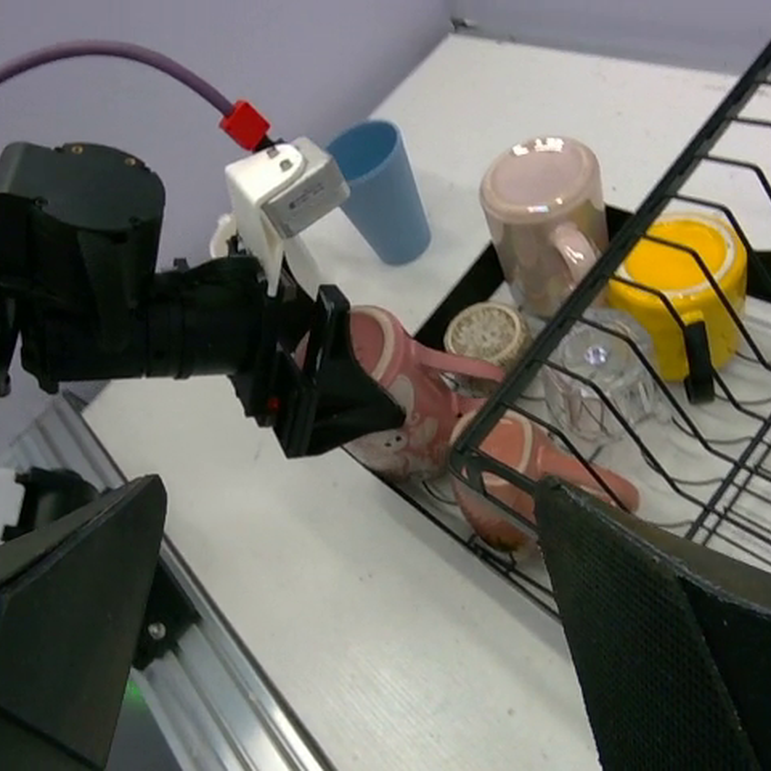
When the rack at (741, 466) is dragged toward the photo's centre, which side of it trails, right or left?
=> Right.
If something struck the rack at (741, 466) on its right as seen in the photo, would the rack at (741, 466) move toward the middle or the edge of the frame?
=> The middle.
